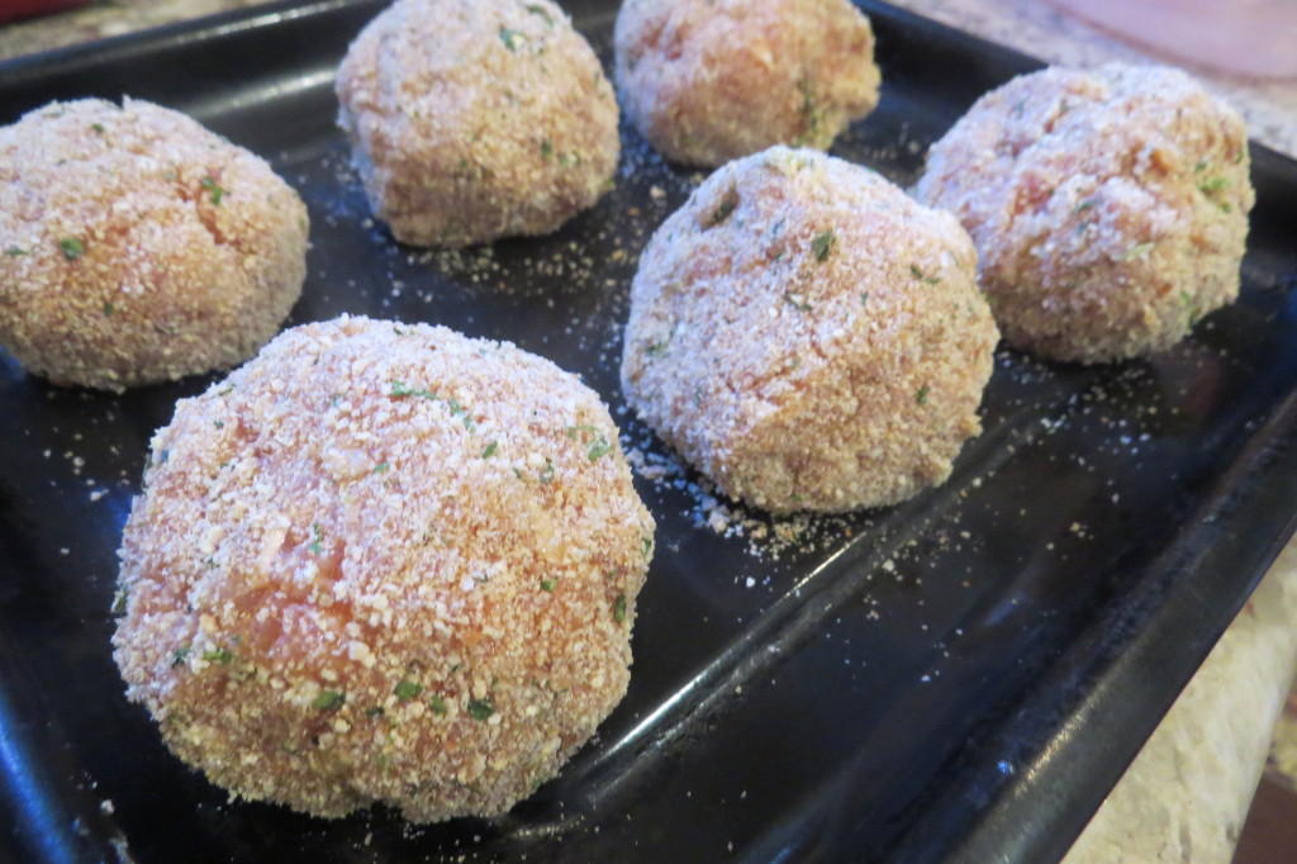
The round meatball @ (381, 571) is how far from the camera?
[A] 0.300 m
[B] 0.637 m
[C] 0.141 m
C
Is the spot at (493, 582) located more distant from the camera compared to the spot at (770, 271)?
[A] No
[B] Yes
A
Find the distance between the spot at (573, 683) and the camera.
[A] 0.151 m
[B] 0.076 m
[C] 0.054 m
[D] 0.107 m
A
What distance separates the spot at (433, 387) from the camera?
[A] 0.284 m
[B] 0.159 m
B
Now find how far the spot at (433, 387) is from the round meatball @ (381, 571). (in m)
0.029 m
